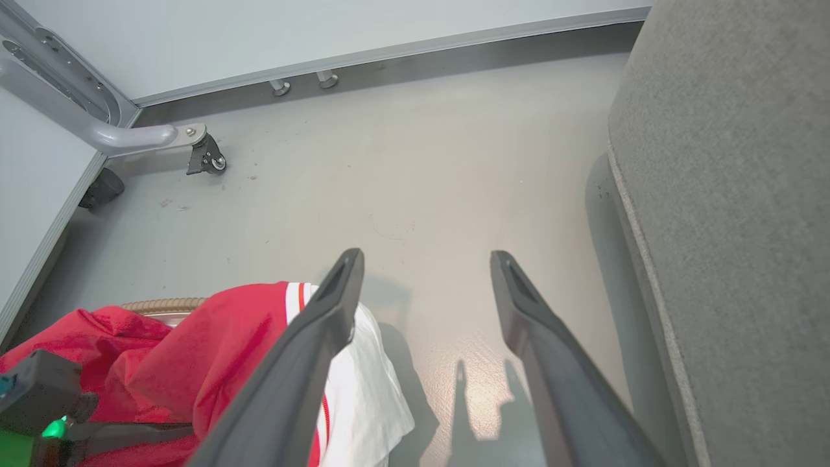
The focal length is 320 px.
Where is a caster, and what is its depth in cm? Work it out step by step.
Location: (206, 155)
Endpoints: (206, 134), (206, 172)
Size in the image = 172 - 134 = 38 px
Physical size: about 6.2 cm
Distance = focal length * physical size / size in the image = 320 * 6.2 / 38 = 52.2 cm
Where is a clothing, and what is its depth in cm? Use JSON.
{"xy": [214, 351], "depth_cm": 22.8}
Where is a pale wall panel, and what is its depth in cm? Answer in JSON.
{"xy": [324, 32], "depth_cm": 48.2}
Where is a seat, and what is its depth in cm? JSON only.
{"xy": [733, 195], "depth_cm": 14.6}
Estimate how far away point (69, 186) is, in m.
0.489
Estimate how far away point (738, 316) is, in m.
0.145
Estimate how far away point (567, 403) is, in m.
0.061
